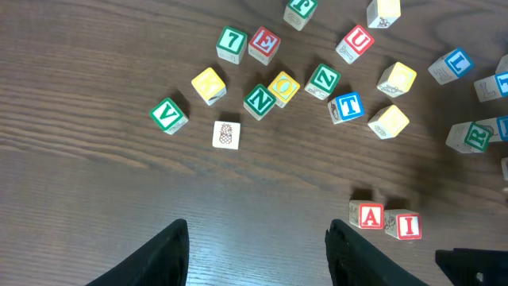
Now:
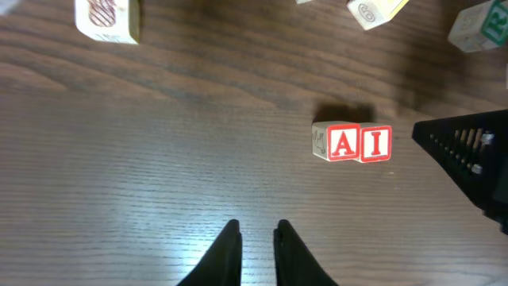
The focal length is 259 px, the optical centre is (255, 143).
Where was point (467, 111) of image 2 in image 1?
[472, 196]
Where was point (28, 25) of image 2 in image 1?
[182, 139]
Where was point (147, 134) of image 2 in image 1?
[237, 203]
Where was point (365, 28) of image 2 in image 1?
[381, 138]
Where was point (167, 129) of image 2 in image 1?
[249, 200]
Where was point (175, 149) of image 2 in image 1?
[253, 214]
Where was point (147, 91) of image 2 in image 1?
[240, 176]
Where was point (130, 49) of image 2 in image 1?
[233, 152]
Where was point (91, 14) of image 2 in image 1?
[220, 138]
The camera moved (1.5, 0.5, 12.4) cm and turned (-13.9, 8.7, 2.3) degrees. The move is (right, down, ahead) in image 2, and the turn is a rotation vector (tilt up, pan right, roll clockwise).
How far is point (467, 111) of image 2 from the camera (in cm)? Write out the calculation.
Match in image 1: (472, 196)
Lens distortion: small
Corrected for the turn = (472, 196) rotated by (13.9, -8.7, -2.3) degrees = (410, 123)
Disparity in x = 410 - 467 = -57 px
Pixels from centre = 410 - 255 = 155 px
Depth = (focal length * move right - pixels from centre * move ahead) / disparity = (259 * 1.5 - 155 * 12.4) / (-57) = (388.5 - 1922) / (-57) = -1533.5 / (-57) = 26.9 cm
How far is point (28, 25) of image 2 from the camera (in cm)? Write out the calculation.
Match in image 1: (182, 139)
Lens distortion: small
Corrected for the turn = (182, 139) rotated by (13.9, -8.7, -2.3) degrees = (132, 76)
Disparity in x = 132 - 28 = 104 px
Pixels from centre = 132 - 255 = -123 px
Depth = (focal length * move right - pixels from centre * move ahead) / disparity = (259 * 1.5 - (-123) * 12.4) / 104 = (388.5 - (-1525.2)) / 104 = 1913.7 / 104 = 18.4 cm
